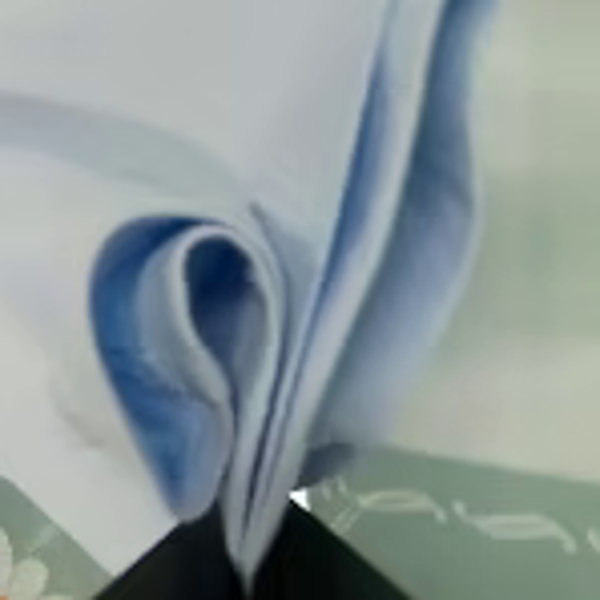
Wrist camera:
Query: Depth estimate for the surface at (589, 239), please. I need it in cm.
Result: 20.4 centimetres
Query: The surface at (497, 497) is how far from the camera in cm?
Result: 24.6 centimetres
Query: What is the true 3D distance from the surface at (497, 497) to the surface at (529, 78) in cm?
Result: 11.0 centimetres
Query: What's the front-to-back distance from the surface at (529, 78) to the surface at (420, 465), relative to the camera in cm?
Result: 5.8 centimetres
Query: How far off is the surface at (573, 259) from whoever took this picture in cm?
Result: 20.8 centimetres
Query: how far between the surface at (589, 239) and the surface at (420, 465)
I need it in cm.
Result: 8.2 centimetres
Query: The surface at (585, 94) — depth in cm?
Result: 19.1 centimetres
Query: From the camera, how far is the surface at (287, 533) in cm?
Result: 16.5 centimetres
